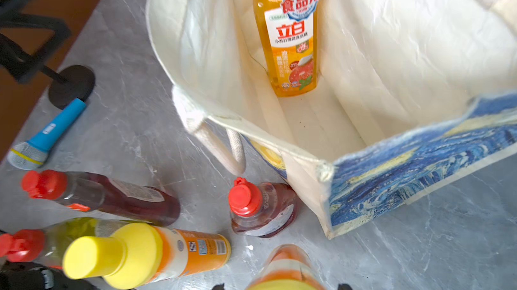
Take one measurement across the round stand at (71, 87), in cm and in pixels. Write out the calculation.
True span ≈ 11.4 cm
Opposite edges: (57, 107), (86, 67)
Span in the image = √((86 - 57)² + (107 - 67)²) = 49 px
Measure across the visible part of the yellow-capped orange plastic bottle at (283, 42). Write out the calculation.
True span ≈ 8.7 cm
Opposite edges: (261, 42), (317, 42)
Span in the image = 317 - 261 = 56 px
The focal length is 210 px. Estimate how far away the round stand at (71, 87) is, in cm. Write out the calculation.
Distance = focal length · true span / span in the image = 210 · 11.4 / 49 = 48.9 cm
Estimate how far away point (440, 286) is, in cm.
32.1
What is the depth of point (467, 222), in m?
0.339
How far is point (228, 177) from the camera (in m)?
0.419
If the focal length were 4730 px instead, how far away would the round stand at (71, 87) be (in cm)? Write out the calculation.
Distance = focal length · true span / span in the image = 4730 · 11.4 / 49 = 1100.4 cm
